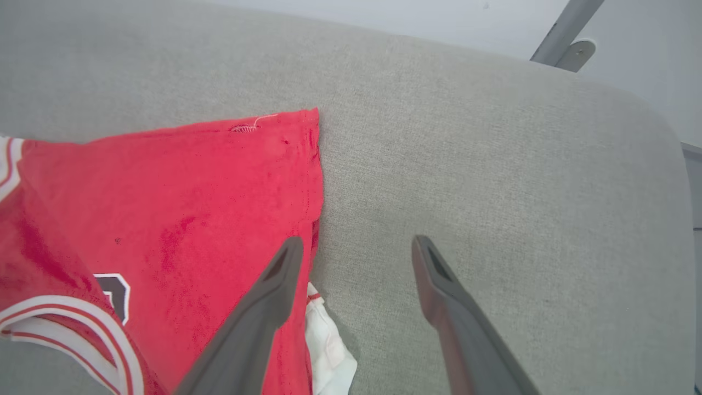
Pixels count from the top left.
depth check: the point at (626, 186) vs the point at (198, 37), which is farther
point at (198, 37)
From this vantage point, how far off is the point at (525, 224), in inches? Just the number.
9.1
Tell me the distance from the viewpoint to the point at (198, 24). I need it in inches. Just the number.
13.1
